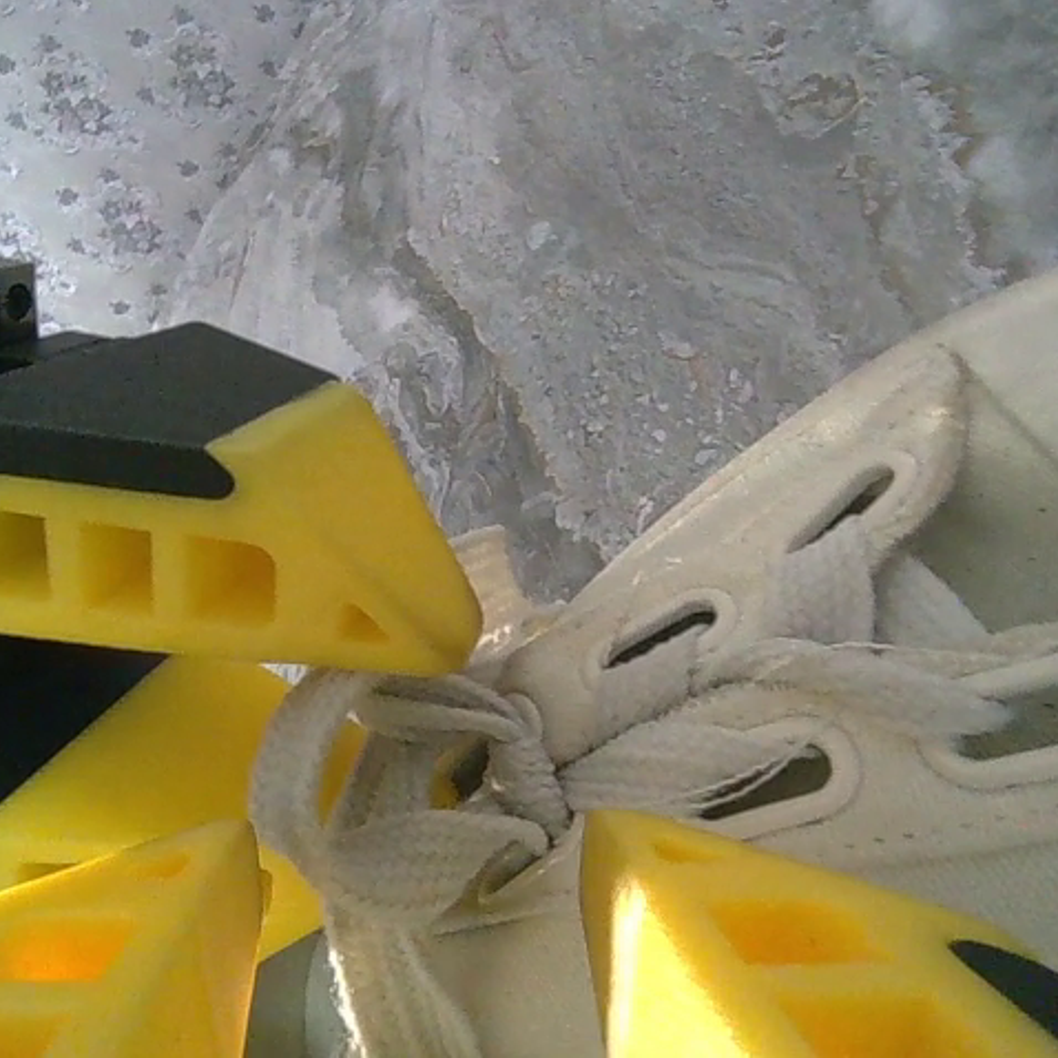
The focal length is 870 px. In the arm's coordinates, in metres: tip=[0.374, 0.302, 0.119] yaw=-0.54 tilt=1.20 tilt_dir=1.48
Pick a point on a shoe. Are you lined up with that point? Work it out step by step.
Shoe: at (842, 665)
Going straight down, the gripper lands at: (853, 924)
Gap right in the image ≈ 0.036 m
Gap up in the image ≈ 0.019 m
Image right, in the arm's axes = (cos(yaw), sin(yaw)) = (cos(-0.54), sin(-0.54)) = (0.858, -0.514)
Image up, in the arm's axes = (-sin(yaw), cos(yaw)) = (0.514, 0.858)
Move = gap right · image right + gap up · image up = 0.036 · (0.858, -0.514) + 0.019 · (0.514, 0.858) = (0.041, -0.002) m
New position = tip + move = (0.374, 0.302) + (0.041, -0.002) = (0.415, 0.300) m
Length of the move = √(0.041² + (-0.002)²) = 0.041 m
Lined up (within 0.02 m)? 0.041 ≥ 0.02, so no
